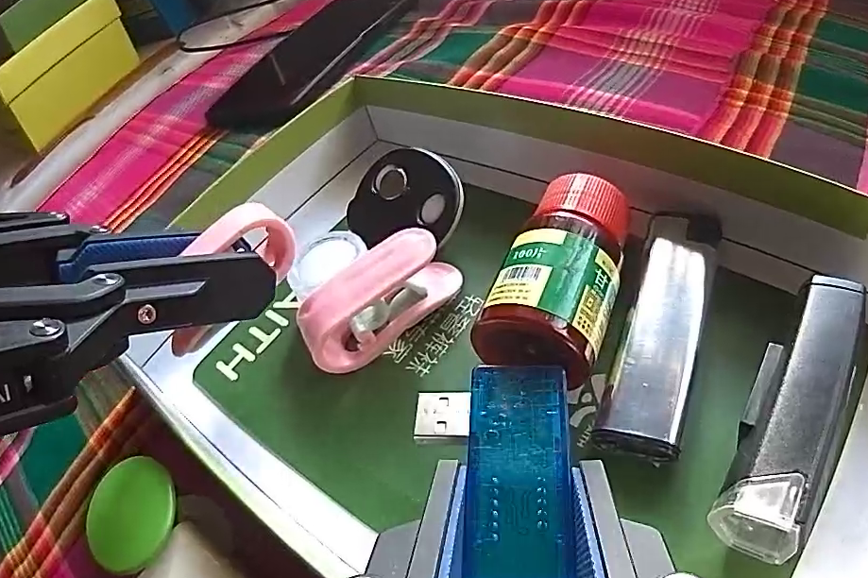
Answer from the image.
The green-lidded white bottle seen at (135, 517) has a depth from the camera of 0.119 meters.
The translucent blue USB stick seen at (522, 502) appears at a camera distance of 0.116 meters.
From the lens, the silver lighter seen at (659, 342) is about 0.146 meters away.
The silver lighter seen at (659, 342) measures 0.020 meters across.
